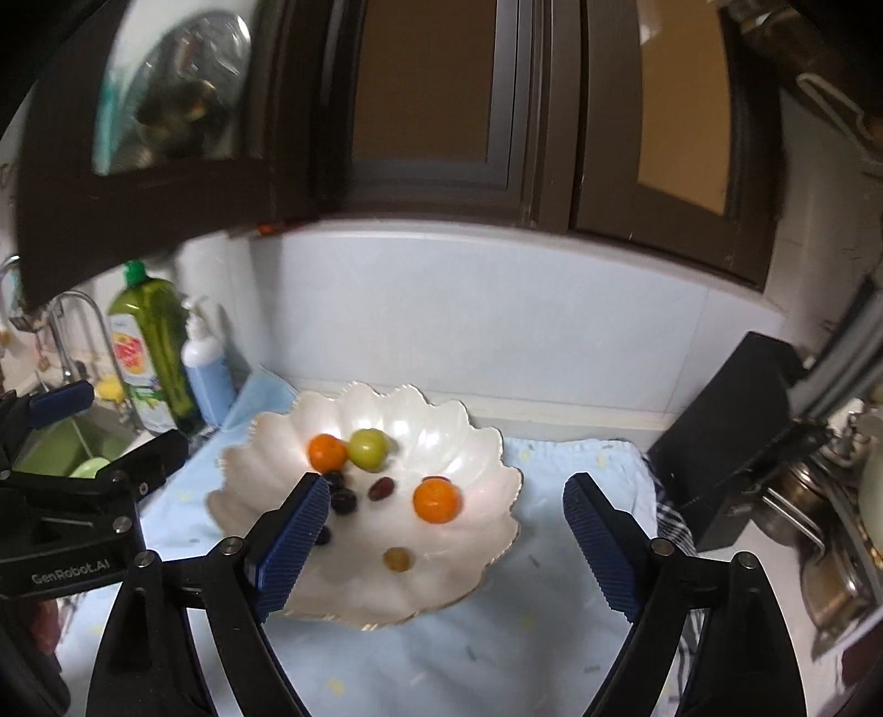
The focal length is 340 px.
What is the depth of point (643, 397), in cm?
39.4
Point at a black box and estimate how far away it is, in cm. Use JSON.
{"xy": [734, 442], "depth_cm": 23.1}
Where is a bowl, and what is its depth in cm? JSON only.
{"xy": [486, 469], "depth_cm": 32.2}
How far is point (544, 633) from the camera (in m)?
0.213
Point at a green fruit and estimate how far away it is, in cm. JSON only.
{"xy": [367, 448], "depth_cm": 34.0}
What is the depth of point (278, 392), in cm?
40.8
